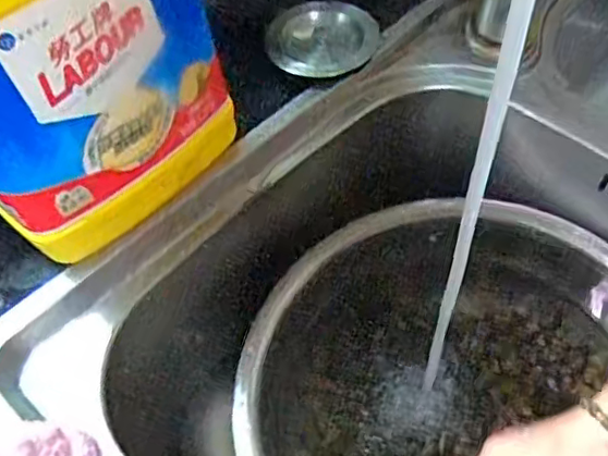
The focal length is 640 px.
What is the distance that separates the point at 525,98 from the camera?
482 millimetres

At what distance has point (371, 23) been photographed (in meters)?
0.506

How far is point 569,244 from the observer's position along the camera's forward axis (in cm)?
49.6

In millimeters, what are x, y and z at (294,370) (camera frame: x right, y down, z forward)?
(-7, 117, 513)

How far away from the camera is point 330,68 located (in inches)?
18.67

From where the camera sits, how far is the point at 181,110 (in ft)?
1.275

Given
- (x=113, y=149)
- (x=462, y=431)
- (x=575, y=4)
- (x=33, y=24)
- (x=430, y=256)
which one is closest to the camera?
(x=33, y=24)

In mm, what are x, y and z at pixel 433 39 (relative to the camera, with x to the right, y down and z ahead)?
(102, -146, 503)

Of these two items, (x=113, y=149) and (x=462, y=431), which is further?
(x=462, y=431)

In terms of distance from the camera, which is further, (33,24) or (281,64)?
(281,64)

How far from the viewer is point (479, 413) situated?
485mm

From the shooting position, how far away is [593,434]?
317mm

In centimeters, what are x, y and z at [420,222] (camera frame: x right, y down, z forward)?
(9.8, -0.4, 52.6)

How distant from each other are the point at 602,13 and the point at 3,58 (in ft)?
1.989

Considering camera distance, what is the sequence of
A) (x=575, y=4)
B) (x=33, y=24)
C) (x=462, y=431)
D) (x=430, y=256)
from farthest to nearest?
(x=575, y=4)
(x=430, y=256)
(x=462, y=431)
(x=33, y=24)

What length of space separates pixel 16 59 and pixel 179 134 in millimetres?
107

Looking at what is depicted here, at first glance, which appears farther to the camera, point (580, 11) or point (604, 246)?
point (580, 11)

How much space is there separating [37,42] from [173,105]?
88mm

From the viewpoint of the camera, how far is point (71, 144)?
1.133 feet

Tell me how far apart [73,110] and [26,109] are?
0.021 meters

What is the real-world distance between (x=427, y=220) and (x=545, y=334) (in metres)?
0.147

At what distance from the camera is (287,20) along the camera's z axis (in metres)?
0.502

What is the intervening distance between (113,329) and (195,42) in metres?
0.181
